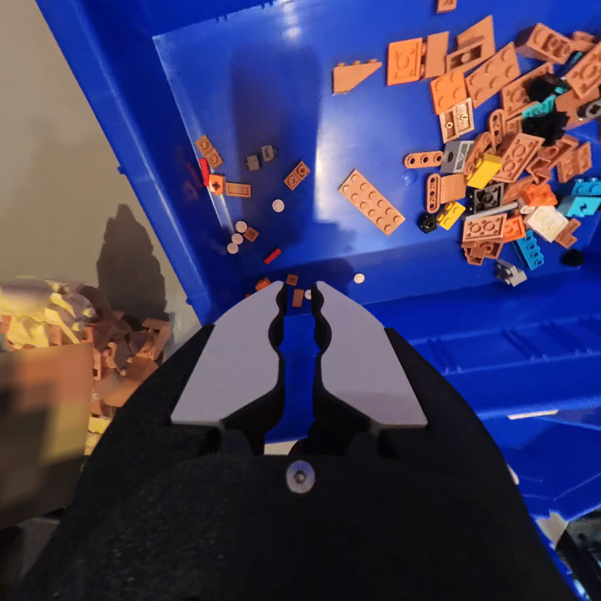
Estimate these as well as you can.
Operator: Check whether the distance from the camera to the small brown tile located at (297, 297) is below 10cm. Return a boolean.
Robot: False
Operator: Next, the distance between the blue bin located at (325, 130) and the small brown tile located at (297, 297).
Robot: About 11.3cm
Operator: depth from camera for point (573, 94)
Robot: About 13.4cm
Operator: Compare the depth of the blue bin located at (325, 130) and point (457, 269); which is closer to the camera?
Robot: The blue bin located at (325, 130)
